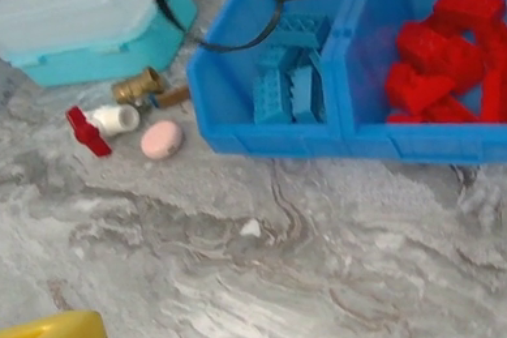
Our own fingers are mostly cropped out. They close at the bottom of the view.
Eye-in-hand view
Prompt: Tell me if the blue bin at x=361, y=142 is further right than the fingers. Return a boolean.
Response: True

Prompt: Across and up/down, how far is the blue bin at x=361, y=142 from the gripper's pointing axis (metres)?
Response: 0.032 metres to the right and 0.113 metres down

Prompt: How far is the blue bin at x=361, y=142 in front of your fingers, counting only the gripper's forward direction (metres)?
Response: 0.312 metres

